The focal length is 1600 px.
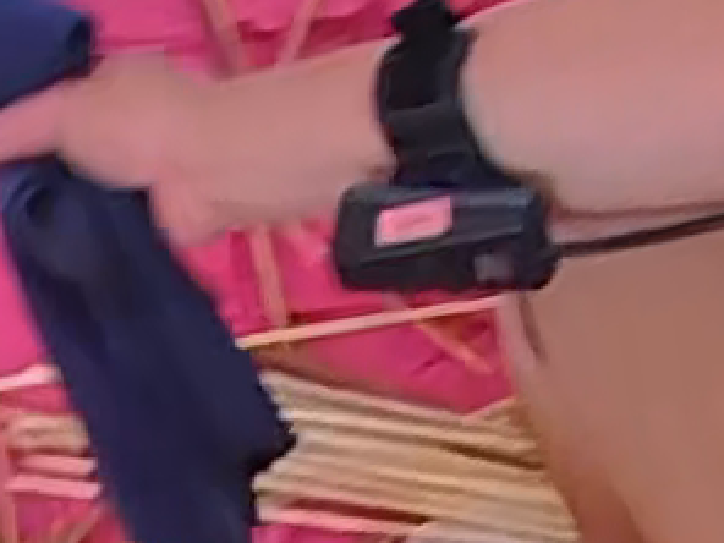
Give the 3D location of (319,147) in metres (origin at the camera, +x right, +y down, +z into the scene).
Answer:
(-0.015, -0.044, 0.564)

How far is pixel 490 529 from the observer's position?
3.064 ft

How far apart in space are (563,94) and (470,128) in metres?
0.037

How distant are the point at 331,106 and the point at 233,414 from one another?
144mm

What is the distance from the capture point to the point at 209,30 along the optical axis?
1212mm

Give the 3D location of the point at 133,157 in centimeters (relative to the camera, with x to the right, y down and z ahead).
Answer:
(-8.5, -4.2, 59.2)

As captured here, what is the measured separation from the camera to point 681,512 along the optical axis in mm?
552

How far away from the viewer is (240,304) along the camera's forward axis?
104.7cm

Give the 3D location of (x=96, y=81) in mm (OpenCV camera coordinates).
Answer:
(-100, -71, 596)

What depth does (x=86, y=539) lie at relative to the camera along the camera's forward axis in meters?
0.951

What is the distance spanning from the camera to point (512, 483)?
3.150ft

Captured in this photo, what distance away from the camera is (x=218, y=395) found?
25.01 inches

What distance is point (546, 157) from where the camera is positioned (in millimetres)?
521

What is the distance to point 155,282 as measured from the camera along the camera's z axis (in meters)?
0.609
